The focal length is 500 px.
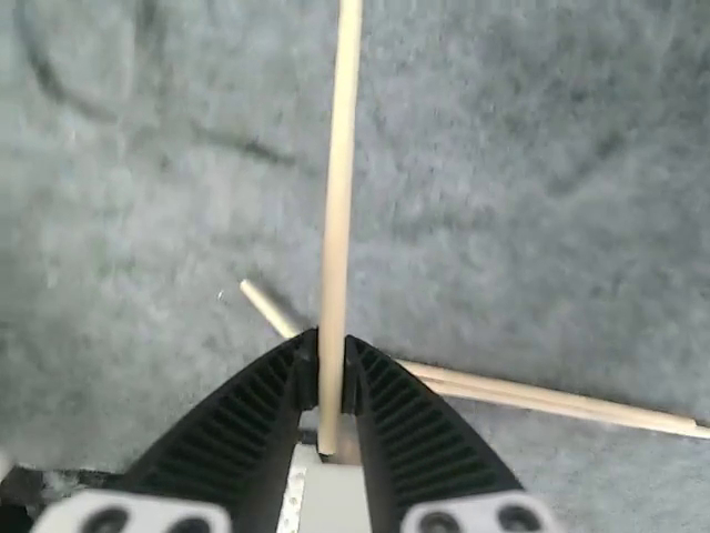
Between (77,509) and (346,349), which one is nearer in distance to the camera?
(77,509)

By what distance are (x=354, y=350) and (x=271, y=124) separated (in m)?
0.106

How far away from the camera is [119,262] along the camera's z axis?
0.222m

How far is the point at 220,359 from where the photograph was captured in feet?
0.789

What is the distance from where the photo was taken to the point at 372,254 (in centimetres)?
21.3

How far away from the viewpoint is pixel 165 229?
0.214m

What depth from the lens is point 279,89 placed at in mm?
187

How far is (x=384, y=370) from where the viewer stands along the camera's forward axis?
0.116 meters

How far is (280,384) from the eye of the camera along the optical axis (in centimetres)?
11.0

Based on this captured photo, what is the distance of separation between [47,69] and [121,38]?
0.033 meters

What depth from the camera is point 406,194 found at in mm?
201

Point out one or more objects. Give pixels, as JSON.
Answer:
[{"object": "chopstick", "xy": [340, 167]}]

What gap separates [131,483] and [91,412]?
8.17 inches

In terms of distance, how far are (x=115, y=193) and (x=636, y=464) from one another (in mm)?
283

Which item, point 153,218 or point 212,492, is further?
point 153,218

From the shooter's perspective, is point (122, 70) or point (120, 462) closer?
point (122, 70)

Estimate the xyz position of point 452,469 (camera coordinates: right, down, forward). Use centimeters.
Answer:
(1.7, 3.6, 8.7)

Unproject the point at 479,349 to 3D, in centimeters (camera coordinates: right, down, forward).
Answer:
(5.9, 4.0, 23.0)
